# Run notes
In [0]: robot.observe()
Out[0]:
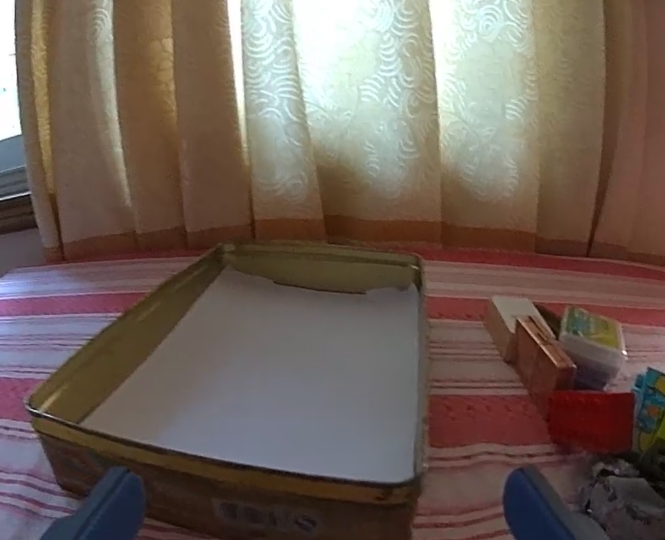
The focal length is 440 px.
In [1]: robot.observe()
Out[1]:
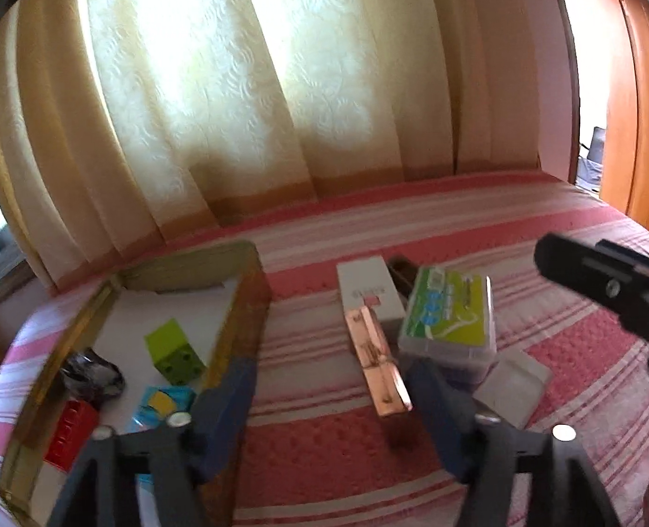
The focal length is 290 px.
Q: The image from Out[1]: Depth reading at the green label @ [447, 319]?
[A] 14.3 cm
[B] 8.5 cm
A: A
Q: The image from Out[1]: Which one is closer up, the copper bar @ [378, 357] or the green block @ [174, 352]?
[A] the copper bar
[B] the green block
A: A
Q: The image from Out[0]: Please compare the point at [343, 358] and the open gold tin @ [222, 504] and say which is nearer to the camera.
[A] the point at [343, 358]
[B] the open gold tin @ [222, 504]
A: B
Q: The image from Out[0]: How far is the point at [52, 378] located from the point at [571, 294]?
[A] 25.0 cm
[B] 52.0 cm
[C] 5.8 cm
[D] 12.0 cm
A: B
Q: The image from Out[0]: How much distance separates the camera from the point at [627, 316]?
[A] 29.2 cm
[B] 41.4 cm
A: B
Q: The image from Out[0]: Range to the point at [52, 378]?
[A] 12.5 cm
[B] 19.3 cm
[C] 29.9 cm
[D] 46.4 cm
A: B
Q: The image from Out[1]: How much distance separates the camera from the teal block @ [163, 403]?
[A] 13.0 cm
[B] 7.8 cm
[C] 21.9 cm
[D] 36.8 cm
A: A
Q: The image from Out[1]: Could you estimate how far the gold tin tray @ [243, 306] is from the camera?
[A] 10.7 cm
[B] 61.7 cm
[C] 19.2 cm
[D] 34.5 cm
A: C
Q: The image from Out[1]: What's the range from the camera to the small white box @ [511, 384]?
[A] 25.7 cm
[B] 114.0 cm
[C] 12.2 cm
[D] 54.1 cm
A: C
